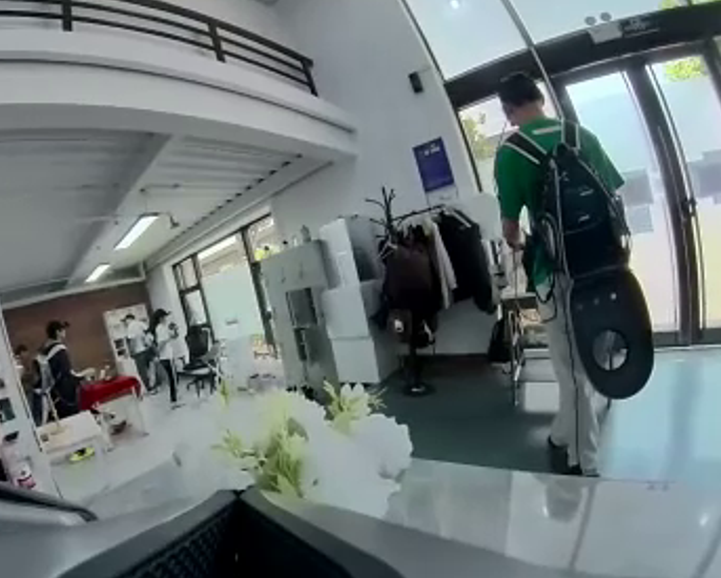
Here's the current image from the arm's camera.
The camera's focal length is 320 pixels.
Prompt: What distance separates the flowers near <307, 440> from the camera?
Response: 14.7 cm

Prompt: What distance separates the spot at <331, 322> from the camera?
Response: 326.2 cm

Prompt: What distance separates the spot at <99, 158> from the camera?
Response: 207.3 cm

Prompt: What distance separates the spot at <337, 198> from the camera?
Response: 374.7 cm

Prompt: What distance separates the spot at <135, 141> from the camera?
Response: 213.7 cm

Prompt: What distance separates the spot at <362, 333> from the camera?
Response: 309.5 cm

